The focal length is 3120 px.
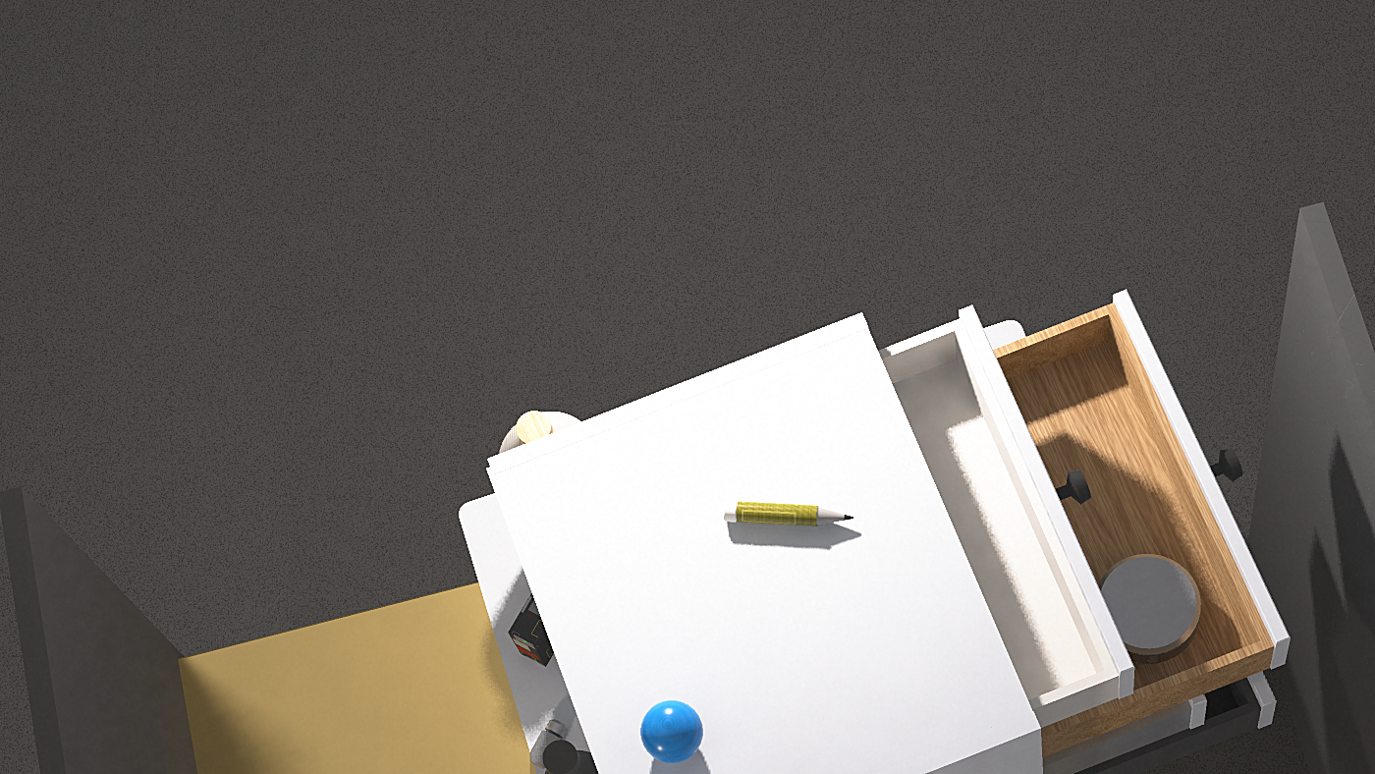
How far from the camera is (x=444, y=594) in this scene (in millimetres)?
2934

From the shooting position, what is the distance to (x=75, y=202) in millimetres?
3822

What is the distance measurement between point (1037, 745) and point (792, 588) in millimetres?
221

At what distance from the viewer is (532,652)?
9.396ft

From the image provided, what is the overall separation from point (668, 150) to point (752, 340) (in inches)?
10.63

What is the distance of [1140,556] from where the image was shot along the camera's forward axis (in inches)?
99.43

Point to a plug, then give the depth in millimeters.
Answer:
(544, 738), 2849 millimeters

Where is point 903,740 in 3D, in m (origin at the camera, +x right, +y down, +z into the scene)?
(0.162, 0.265, 2.342)

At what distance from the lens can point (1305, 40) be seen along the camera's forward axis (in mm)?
3706

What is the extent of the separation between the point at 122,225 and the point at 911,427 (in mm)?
1563

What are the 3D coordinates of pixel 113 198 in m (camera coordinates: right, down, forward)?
(-0.702, -0.230, 3.818)

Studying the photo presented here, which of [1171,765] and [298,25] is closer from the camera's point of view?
[1171,765]

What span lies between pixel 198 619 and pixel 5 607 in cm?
23.4

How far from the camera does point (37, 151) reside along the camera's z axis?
12.644 ft

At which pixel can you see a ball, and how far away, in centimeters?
(671, 731), 231.7 centimeters

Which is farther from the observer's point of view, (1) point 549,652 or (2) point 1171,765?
(2) point 1171,765

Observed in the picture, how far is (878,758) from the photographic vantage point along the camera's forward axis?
2.339 metres

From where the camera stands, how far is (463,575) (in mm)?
3588

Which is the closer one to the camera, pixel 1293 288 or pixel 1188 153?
pixel 1293 288
